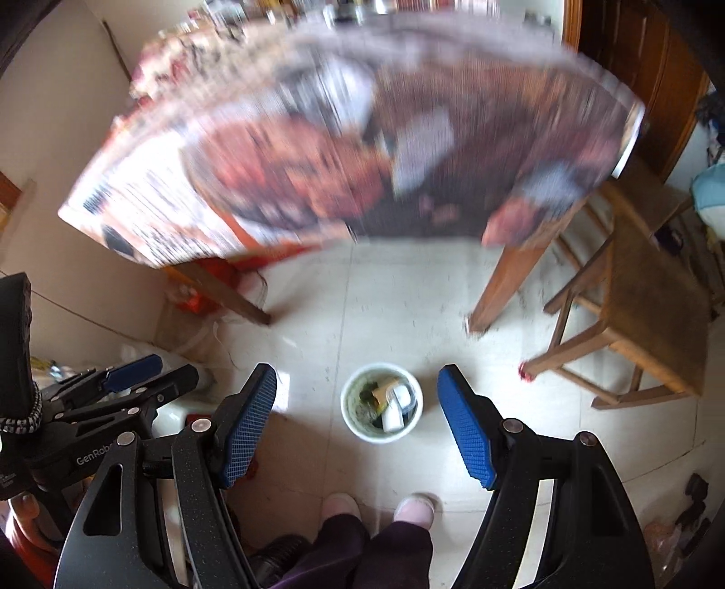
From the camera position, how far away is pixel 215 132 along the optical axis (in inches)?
7.01

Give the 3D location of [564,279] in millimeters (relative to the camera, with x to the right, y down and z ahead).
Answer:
(713, -67, 750)

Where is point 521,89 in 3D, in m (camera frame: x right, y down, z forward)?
(0.109, -0.136, 0.118)

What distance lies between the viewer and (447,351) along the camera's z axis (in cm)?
76.8

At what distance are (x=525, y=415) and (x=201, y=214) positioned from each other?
2.890 feet

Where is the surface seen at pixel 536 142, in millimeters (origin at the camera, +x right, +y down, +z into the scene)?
(137, -118, 153)

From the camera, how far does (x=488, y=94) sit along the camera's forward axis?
13.0cm

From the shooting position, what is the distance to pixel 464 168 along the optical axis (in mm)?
198

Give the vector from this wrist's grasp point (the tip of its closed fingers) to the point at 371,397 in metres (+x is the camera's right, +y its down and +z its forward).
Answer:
(0.044, 0.215, 0.557)

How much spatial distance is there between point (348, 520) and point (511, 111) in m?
0.841

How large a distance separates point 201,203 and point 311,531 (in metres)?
0.910

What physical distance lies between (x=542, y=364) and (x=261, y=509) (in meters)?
0.945

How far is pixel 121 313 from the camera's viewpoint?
74.3cm

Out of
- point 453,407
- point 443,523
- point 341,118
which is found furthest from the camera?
point 443,523

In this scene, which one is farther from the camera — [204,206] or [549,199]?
[204,206]

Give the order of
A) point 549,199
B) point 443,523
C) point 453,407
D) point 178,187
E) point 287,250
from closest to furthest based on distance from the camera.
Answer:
point 453,407
point 549,199
point 178,187
point 443,523
point 287,250

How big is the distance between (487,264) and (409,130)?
2.528ft

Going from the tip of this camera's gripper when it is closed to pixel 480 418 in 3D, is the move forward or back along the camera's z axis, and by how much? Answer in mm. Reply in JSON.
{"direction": "back", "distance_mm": 50}

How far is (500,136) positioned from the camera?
0.159m

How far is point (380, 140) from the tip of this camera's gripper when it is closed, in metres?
0.167

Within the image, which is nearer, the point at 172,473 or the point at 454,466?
the point at 172,473

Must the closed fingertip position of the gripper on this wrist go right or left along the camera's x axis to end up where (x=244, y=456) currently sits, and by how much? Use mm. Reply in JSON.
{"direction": "left", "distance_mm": 37}

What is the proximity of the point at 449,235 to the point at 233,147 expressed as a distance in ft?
0.775

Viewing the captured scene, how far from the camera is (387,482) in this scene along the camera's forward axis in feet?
2.180

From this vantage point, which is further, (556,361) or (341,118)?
(556,361)

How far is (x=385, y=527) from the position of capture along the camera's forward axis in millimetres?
609

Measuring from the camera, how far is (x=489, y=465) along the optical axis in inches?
2.49
